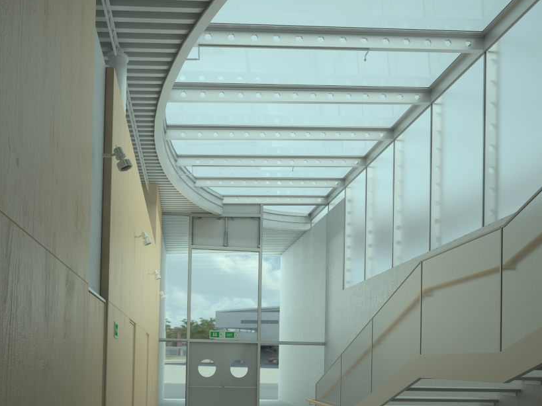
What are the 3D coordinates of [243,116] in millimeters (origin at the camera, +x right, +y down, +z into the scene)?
(-503, -1507, 11050)

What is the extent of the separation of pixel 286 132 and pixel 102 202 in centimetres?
692

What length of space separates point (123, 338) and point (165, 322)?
31.0 ft

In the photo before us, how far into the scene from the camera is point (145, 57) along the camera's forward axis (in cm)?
772

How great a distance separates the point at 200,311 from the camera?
608 inches

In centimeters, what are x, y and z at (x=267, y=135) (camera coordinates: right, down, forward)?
(-7, -124, 1157)

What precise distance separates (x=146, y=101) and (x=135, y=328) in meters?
3.42

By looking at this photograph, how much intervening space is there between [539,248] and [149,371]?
8.41m

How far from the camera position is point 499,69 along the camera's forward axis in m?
8.22

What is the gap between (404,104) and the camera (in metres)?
10.3

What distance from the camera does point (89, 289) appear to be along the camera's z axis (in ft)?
13.1

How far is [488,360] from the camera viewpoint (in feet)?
14.7

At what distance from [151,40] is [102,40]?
57 centimetres

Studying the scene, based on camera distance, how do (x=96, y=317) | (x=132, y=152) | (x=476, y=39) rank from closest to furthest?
(x=96, y=317) → (x=132, y=152) → (x=476, y=39)

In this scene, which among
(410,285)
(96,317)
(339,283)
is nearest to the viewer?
(96,317)

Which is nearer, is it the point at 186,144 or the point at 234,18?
the point at 234,18

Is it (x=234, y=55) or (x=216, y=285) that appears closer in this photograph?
(x=234, y=55)

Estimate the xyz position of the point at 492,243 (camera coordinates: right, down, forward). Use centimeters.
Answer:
(182, 34, 472)

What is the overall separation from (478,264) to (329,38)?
4477mm

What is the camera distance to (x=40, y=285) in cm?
255

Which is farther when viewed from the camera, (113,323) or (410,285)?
(410,285)

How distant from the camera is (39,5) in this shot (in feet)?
9.02

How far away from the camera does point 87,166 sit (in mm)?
3913
